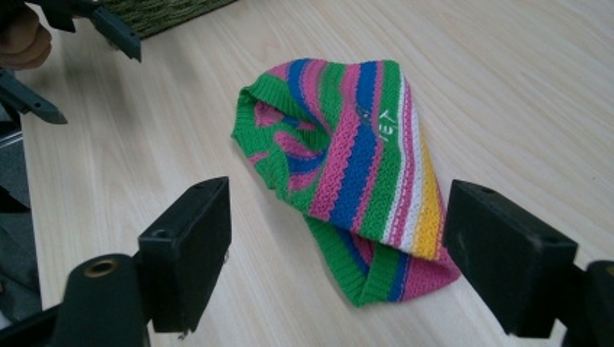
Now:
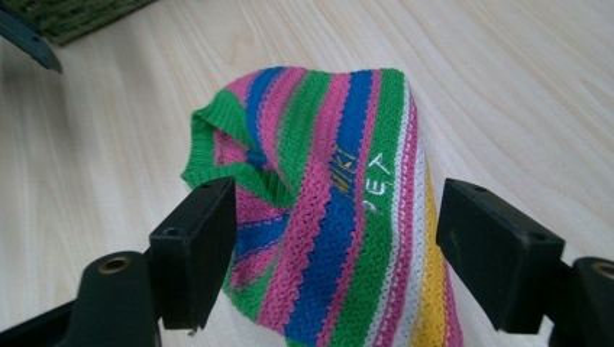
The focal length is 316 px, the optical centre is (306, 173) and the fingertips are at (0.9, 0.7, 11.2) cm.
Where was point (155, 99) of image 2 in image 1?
[201, 87]
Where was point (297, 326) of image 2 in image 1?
[339, 211]
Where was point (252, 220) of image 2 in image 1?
[297, 154]
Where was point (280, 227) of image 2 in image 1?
[316, 162]
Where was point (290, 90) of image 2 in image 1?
[318, 72]
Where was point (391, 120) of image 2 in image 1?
[393, 90]
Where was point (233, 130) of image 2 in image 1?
[275, 100]
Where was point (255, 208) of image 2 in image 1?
[297, 148]
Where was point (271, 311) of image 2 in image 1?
[321, 200]
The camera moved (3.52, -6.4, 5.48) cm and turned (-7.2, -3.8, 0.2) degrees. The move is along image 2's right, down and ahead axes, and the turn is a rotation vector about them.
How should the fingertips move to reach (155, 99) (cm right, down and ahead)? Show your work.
Same point in image 1: (201, 87)
Lens distortion: small
With the camera's turn undone = (201, 87) rotated by (7.2, 3.8, -0.2) degrees = (219, 45)
Parallax in x = 219 - 155 = 64 px
Pixels from centre = 219 - 306 = -87 px
Depth = (focal length × move right - pixels from centre × move ahead) / parallax = (316 × 3.52 - (-87) × 5.48) / 64 = (1112.32 - (-476.76)) / 64 = 1589.08 / 64 = 24.8 cm
Right of the camera = (x - centre x) × depth / focal length = (155 - 306) × 24.8 / 316 = -11.9 cm
Down from the camera = (y - centre y) × depth / focal length = (99 - 173) × 24.8 / 316 = -5.8 cm
From the fingertips = (right, down, depth) - fingertips = (-11.9, -5.8, 24.8) - (0.9, 0.7, 11.2) = (-12.8, -6.5, 13.6) cm
Between the fingers? no
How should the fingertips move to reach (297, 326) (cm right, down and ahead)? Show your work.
Same point in image 1: (339, 211)
Lens distortion: small
With the camera's turn undone = (339, 211) rotated by (7.2, 3.8, -0.2) degrees = (360, 171)
Parallax in y = 171 - 326 = -155 px
Pixels from centre = 171 - 173 = -2 px
Depth = (focal length × move down - pixels from centre × move ahead) / parallax = (316 × (-6.4) - (-2) × 5.48) / (-155) = (-2022.4 - (-10.96)) / (-155) = -2011.44 / (-155) = 13.0 cm
Right of the camera = (x - centre x) × depth / focal length = (297 - 306) × 13.0 / 316 = -0.4 cm
Down from the camera = (y - centre y) × depth / focal length = (326 - 173) × 13.0 / 316 = 6.3 cm
From the fingertips = (right, down, depth) - fingertips = (-0.4, 6.3, 13.0) - (0.9, 0.7, 11.2) = (-1.3, 5.6, 1.8) cm
Between the fingers? no
